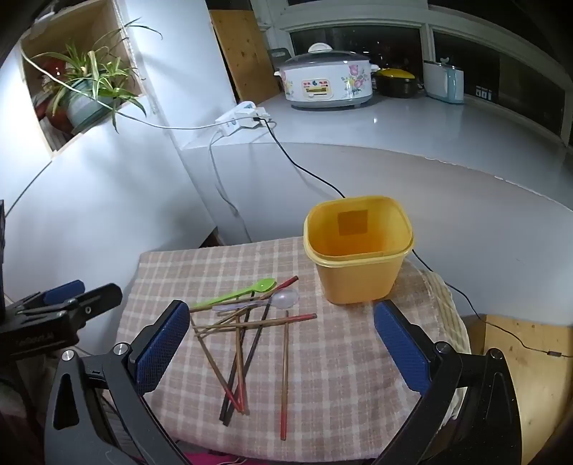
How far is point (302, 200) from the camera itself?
1.626ft

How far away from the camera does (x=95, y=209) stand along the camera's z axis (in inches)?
14.76

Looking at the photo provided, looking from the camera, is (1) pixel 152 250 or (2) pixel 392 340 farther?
(1) pixel 152 250

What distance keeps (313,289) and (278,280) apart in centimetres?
7.1

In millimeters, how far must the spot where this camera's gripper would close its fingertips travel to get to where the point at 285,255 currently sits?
318

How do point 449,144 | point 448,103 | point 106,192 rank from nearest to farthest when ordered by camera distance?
point 449,144 < point 106,192 < point 448,103

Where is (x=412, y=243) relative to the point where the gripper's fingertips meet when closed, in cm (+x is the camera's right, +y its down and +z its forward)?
(15.8, -2.9, 10.8)

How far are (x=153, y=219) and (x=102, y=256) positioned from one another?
184 millimetres

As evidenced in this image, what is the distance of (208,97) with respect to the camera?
57.2cm

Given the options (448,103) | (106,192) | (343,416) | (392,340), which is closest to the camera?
(392,340)

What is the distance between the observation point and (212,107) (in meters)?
0.601

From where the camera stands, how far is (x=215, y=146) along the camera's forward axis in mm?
488

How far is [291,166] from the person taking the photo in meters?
0.434

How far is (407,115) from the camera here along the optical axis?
0.422 metres

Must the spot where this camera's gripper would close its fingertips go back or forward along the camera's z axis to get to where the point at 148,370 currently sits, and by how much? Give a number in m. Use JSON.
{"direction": "back", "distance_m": 0.071}

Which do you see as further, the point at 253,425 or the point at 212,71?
the point at 212,71

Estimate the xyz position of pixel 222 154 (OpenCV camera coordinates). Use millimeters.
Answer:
(-148, -201, 496)

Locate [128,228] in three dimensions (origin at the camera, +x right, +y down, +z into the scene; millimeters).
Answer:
(-403, -21, 471)

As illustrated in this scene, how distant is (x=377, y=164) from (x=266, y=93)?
26.75 inches

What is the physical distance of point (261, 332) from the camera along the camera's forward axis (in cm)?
34.5

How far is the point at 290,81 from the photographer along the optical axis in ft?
1.561

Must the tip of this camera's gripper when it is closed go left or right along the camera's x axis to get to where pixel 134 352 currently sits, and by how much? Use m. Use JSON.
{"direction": "left", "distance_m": 0.055}

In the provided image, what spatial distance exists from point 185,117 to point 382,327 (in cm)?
67.4

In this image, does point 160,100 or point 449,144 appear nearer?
point 449,144

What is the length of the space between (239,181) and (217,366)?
1.403ft

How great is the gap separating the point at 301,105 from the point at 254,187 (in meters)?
0.265

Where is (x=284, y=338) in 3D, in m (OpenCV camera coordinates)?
(0.002, 0.164, 0.329)
